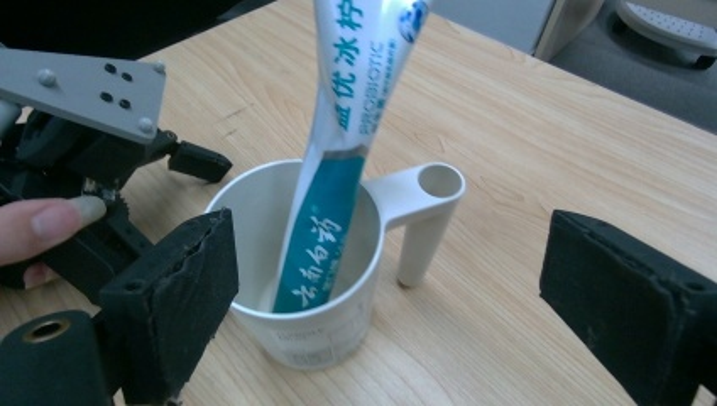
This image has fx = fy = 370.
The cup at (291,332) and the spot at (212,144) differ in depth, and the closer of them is the cup at (291,332).
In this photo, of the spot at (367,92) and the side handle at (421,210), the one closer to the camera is the spot at (367,92).
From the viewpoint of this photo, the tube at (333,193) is 0.139m away.
